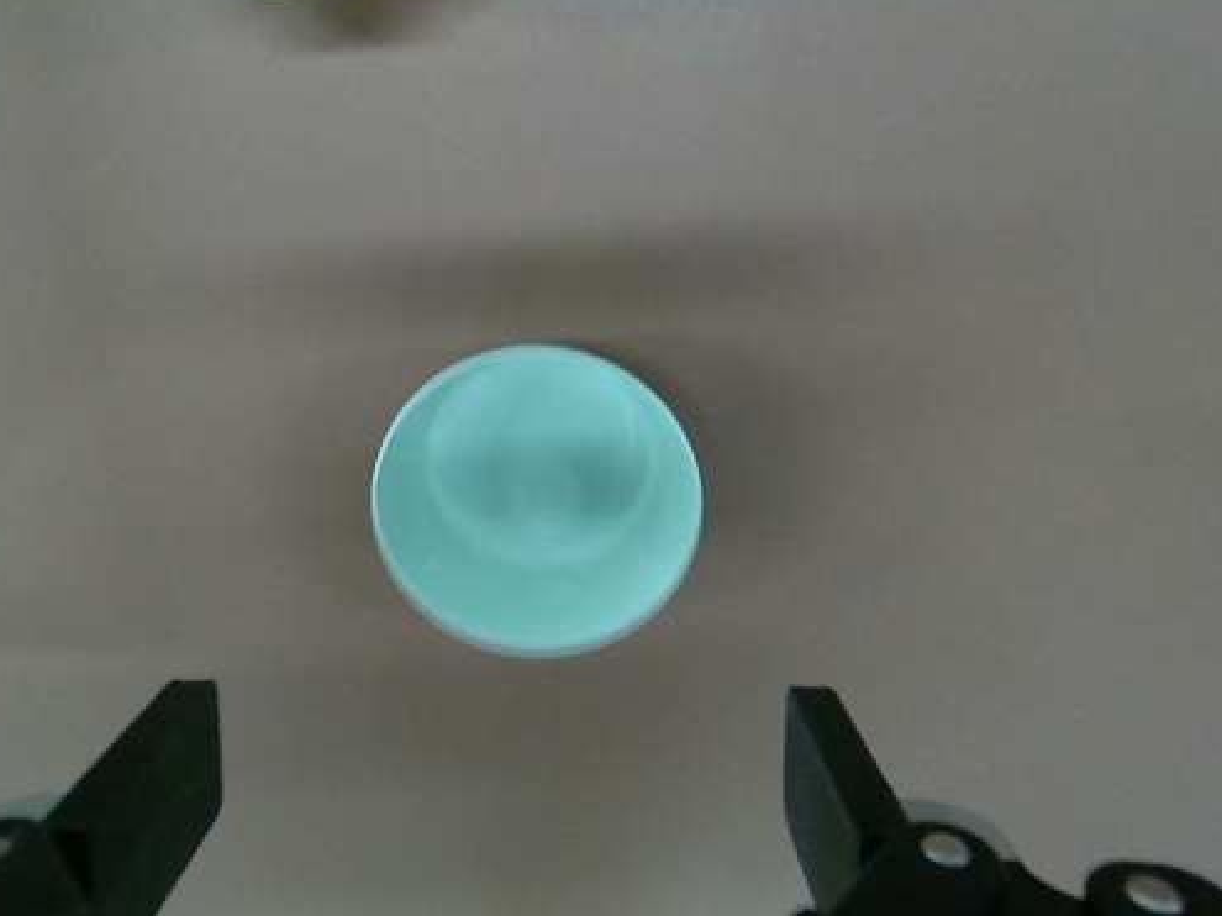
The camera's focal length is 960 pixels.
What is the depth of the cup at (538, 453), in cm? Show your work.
True span ≈ 12.1 cm
Endpoints: (538, 344), (538, 655)
Apparent span = 655 - 344 = 311 px
Distance = focal length · true span / apparent span = 960 · 12.1 / 311 = 37.4 cm
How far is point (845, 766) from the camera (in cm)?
12.2
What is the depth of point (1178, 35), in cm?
33.7
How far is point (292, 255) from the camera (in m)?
0.37
